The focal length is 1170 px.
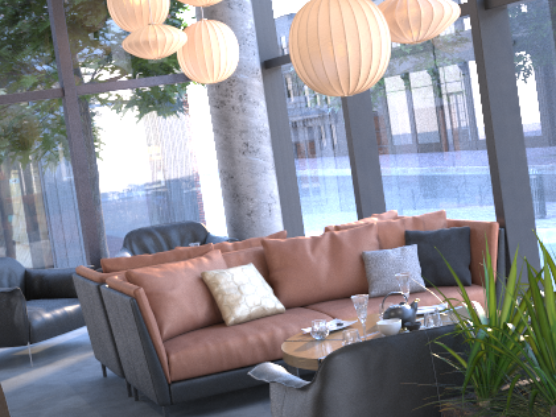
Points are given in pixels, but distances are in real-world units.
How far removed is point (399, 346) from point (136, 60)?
8183 mm

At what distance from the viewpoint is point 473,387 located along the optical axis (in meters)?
3.59

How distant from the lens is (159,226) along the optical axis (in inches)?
402

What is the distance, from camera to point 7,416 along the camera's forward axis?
3.30 metres

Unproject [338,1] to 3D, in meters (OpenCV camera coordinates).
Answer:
(0.27, -0.91, 5.15)

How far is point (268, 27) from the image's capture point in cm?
1035

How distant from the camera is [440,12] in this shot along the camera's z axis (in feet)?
17.9

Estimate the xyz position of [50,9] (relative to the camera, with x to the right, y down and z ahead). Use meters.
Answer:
(-1.95, -1.71, 10.08)

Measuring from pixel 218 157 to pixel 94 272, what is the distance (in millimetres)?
3238

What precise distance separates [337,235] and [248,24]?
3.60m

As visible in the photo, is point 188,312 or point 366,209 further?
point 366,209

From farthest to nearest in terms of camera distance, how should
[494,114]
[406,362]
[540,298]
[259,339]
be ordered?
[494,114] → [259,339] → [406,362] → [540,298]

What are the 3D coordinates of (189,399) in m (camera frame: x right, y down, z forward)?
(-0.46, 0.99, 6.15)

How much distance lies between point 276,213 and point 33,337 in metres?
2.63

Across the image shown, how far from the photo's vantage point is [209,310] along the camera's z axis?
6581mm

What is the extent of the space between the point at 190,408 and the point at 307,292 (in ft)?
3.19

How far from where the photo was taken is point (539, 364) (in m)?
3.21

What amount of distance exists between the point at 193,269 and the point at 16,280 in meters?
3.02

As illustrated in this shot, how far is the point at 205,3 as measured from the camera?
8318mm

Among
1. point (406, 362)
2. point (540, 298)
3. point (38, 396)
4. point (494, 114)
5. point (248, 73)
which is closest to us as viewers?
point (540, 298)

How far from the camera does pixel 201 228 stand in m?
10.2

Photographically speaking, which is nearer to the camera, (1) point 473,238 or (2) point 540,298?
(2) point 540,298
